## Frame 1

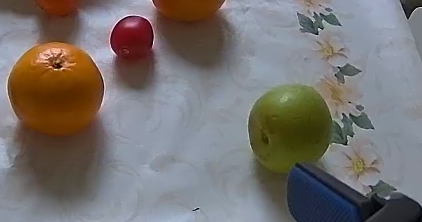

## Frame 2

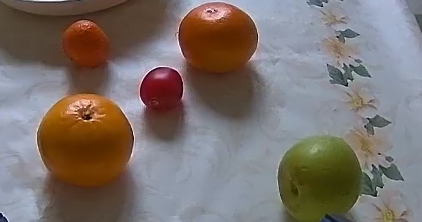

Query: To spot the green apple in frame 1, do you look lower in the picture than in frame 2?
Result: No
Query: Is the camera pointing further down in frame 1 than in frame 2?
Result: Yes
